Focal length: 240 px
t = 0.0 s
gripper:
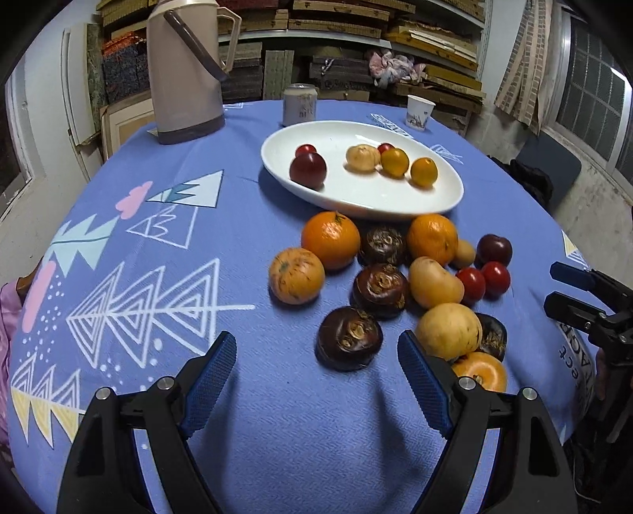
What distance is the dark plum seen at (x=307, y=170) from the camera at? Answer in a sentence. The dark plum seen at (x=307, y=170) lies at roughly 0.231 metres from the camera.
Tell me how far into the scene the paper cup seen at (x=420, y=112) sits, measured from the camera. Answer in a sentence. The paper cup seen at (x=420, y=112) lies at roughly 0.464 metres from the camera.
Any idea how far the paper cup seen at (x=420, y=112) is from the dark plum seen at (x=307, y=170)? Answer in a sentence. The straight-line distance between the paper cup seen at (x=420, y=112) and the dark plum seen at (x=307, y=170) is 0.451 metres.
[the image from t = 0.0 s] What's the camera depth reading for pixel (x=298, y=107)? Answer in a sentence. Pixel (x=298, y=107) is at a depth of 0.374 metres.
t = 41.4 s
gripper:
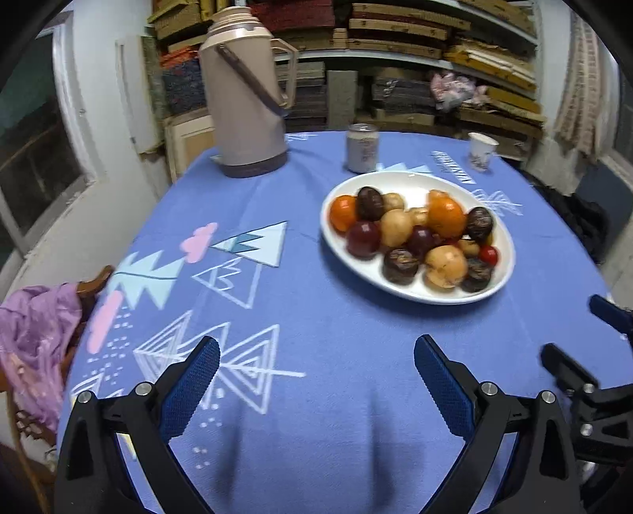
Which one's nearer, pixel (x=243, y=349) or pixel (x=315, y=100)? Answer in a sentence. Comparing pixel (x=243, y=349) and pixel (x=315, y=100), the smaller distance from the camera belongs to pixel (x=243, y=349).
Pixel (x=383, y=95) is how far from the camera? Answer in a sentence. The distance from the camera to pixel (x=383, y=95) is 1.087 metres.
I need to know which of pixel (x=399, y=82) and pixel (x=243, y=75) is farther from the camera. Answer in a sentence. Looking at pixel (x=399, y=82) and pixel (x=243, y=75), the one further back is pixel (x=399, y=82).
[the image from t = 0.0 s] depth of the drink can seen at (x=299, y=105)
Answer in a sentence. Along the camera's viewing axis, the drink can seen at (x=299, y=105) is 0.370 metres out.
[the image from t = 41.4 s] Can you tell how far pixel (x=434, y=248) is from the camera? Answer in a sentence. Pixel (x=434, y=248) is at a depth of 0.251 metres.
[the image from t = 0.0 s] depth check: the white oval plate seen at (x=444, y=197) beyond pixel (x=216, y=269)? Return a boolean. True
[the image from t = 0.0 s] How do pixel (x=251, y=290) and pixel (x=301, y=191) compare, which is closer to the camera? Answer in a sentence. Looking at pixel (x=251, y=290) and pixel (x=301, y=191), what sits nearer the lens is pixel (x=251, y=290).
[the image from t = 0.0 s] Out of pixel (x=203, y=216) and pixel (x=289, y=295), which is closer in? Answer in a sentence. Between pixel (x=203, y=216) and pixel (x=289, y=295), the one that comes first in depth is pixel (x=289, y=295).
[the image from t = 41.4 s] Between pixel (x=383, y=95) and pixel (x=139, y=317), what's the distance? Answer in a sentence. The distance from pixel (x=383, y=95) to pixel (x=139, y=317) is 1.475 metres.
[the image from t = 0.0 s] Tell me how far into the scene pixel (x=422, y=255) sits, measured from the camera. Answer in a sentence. From where the picture was taken, pixel (x=422, y=255) is about 0.184 metres away.
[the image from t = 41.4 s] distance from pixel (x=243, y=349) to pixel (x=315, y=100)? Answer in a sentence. The distance of pixel (x=243, y=349) from pixel (x=315, y=100) is about 1.410 metres.
